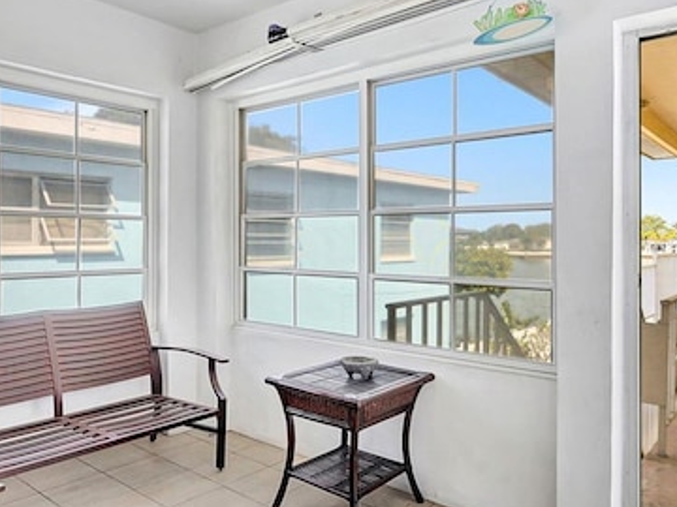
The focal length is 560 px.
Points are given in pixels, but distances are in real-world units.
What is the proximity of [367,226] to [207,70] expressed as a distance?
1.60 m

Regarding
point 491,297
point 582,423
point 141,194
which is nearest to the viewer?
point 582,423

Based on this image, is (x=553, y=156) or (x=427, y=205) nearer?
(x=553, y=156)

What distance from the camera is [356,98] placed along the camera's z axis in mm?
3328

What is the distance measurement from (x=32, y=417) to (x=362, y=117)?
8.40 ft

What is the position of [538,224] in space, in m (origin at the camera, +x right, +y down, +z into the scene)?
(0.95, -0.14, 2.56)

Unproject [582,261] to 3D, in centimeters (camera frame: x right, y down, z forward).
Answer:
(100, 3, 221)

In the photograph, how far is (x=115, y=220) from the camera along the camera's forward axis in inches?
150

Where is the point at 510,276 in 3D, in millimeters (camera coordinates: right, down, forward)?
(844, 113, 2660)

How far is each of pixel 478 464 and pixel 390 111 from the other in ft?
6.33

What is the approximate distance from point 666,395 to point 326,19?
2.96 m

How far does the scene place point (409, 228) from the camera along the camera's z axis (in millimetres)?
3053

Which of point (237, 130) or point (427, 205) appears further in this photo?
point (237, 130)

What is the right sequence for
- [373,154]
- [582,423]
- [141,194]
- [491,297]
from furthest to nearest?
[141,194]
[373,154]
[491,297]
[582,423]

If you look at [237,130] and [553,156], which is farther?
[237,130]

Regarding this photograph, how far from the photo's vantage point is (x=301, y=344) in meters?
3.49

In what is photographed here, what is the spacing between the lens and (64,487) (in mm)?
3090

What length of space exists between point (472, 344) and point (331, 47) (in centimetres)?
183

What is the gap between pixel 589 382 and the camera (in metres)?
2.17

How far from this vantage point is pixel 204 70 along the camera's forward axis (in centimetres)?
400

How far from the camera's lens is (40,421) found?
3.11 meters

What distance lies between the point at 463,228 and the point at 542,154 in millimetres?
533

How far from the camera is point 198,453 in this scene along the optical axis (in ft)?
11.6
